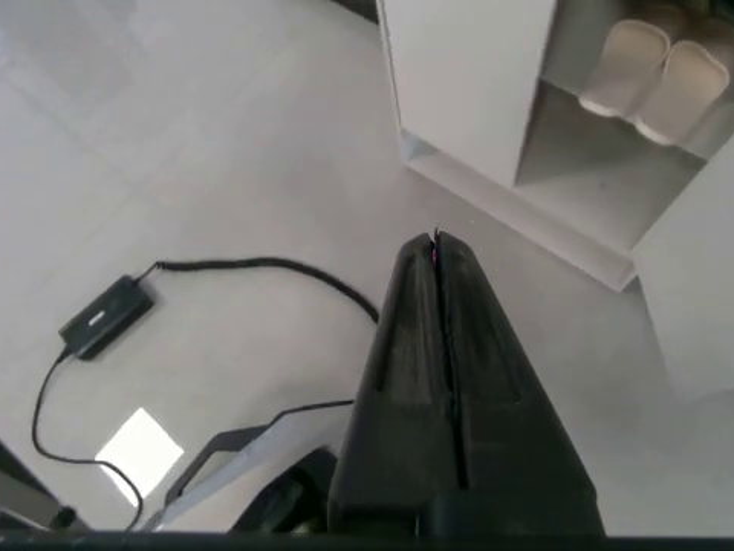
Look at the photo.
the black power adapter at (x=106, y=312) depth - 1.24 m.
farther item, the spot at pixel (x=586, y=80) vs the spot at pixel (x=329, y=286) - The spot at pixel (x=329, y=286).
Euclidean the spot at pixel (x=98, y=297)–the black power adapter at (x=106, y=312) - 0.05 m.
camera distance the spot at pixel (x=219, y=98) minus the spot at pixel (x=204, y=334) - 0.22 m.
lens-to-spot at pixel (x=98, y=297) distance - 1.26 m.
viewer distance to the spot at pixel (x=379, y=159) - 1.29 m.
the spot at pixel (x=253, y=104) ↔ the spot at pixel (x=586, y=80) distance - 0.93 m.
